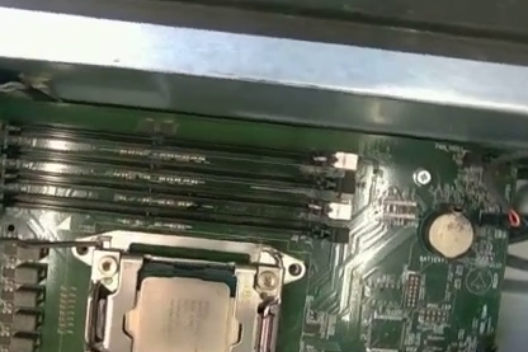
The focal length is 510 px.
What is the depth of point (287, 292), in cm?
22.4
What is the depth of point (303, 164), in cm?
21.8
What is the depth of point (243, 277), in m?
0.216
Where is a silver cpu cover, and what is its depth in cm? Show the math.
Location: (166, 311)
Edge pixels: (88, 312), (276, 329)
Span in the image = √((276 - 88)² + (329 - 312)²) = 189 px
True span ≈ 8.2 cm
Distance from the camera = focal length · true span / span in the image = 510 · 8.2 / 189 = 22.1 cm
